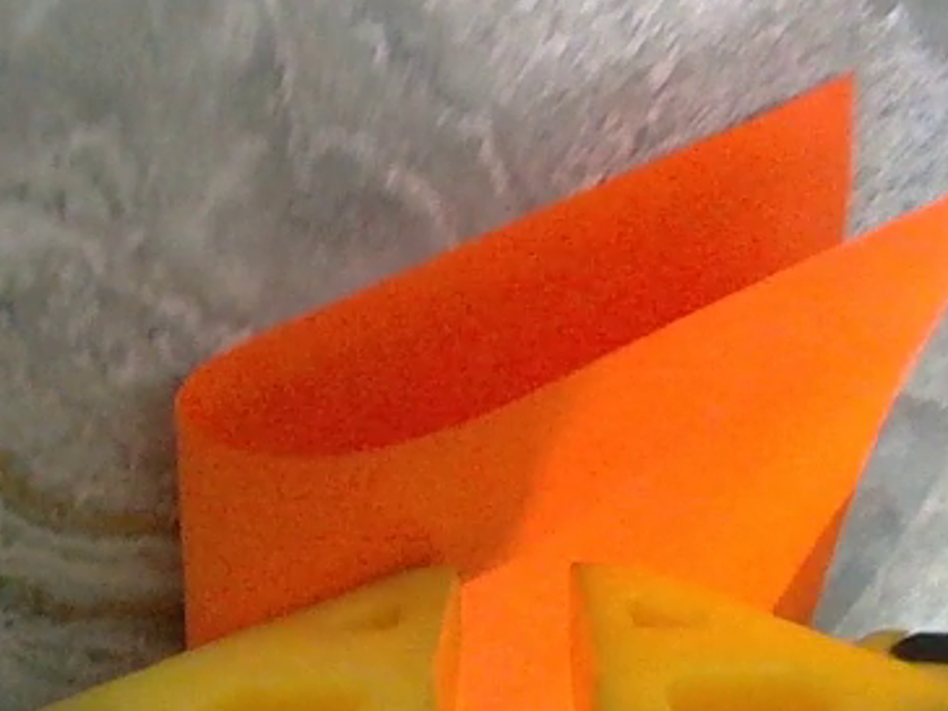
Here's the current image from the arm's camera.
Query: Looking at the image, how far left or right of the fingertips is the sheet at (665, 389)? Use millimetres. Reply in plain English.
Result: The side offset from the fingertips to the sheet at (665, 389) works out to 17 millimetres right.
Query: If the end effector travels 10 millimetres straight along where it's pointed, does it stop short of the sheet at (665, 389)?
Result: Yes.
